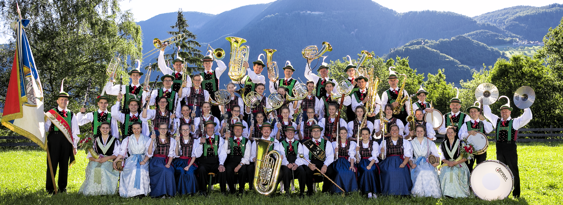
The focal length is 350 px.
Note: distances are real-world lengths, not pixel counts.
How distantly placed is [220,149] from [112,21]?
18.1 meters

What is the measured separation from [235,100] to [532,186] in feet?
22.6

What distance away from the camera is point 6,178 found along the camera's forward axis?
8.76 m

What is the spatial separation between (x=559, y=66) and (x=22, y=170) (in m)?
30.1

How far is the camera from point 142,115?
748 centimetres

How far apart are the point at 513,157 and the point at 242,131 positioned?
5.46 metres

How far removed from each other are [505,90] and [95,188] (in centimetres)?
2536

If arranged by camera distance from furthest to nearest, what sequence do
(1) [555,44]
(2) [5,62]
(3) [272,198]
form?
(1) [555,44], (2) [5,62], (3) [272,198]

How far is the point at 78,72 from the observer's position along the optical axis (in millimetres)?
20016

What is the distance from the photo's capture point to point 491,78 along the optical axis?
24.9 meters

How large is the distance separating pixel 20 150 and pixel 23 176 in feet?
28.2

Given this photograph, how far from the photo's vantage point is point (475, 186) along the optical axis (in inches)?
253

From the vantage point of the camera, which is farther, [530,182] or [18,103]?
[530,182]

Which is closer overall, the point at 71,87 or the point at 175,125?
the point at 175,125

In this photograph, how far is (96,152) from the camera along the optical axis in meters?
6.95

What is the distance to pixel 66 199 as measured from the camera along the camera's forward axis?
626 centimetres

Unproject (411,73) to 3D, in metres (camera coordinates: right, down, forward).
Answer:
(15.03, -3.38, 41.06)

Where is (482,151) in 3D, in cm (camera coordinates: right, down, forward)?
(386, 94, 680)

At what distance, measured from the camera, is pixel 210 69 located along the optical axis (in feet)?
28.9

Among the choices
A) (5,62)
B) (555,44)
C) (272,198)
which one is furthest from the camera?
(555,44)

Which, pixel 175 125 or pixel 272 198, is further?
pixel 175 125

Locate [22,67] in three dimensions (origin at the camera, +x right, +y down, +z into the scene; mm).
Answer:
(-4823, -659, 6609)

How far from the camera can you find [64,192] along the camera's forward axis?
692cm
